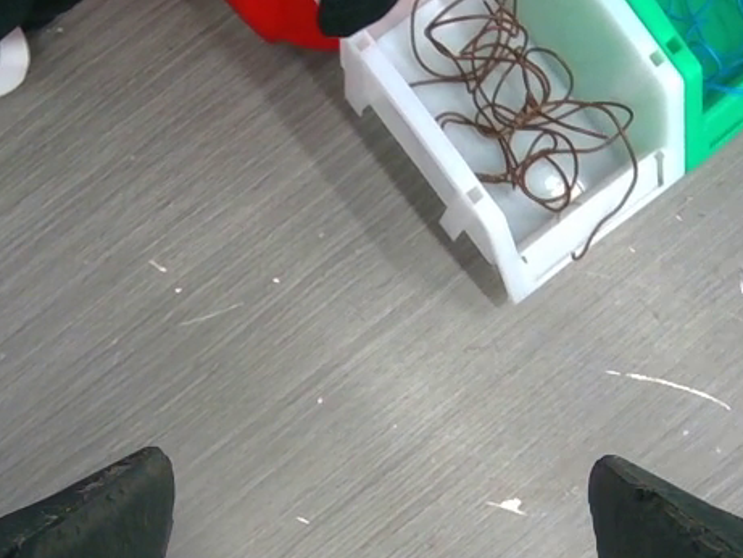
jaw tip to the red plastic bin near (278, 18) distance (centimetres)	32
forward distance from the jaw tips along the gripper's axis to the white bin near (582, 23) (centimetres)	29
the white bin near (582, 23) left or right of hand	right
